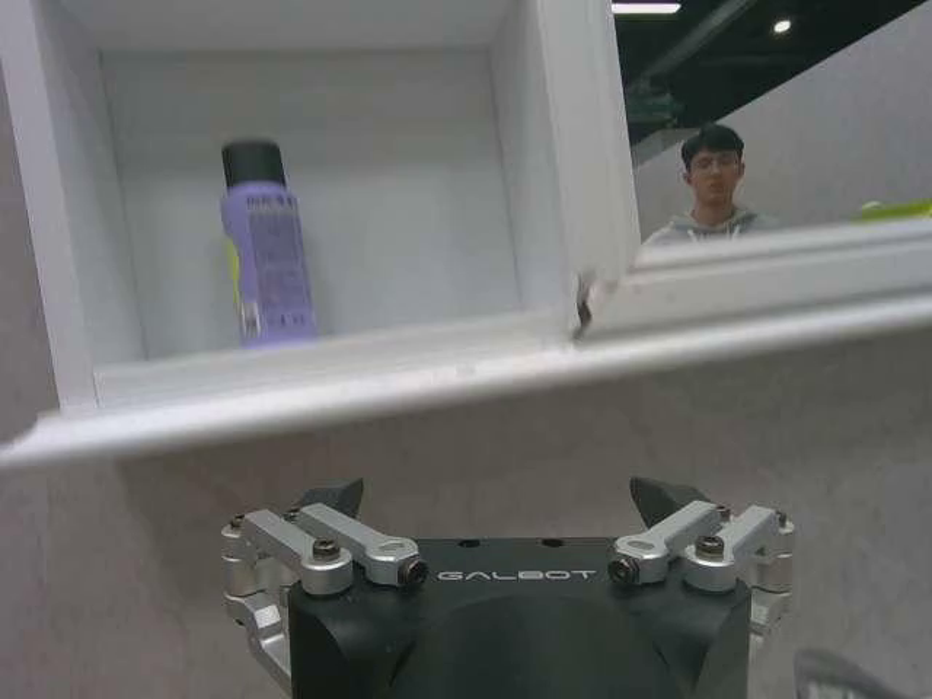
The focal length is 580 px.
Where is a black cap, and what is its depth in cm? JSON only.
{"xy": [254, 163], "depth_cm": 33.1}
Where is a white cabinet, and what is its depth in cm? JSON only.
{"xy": [335, 372], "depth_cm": 30.4}
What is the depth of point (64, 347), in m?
0.281
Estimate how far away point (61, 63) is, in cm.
29.7
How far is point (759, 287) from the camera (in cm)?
35.3
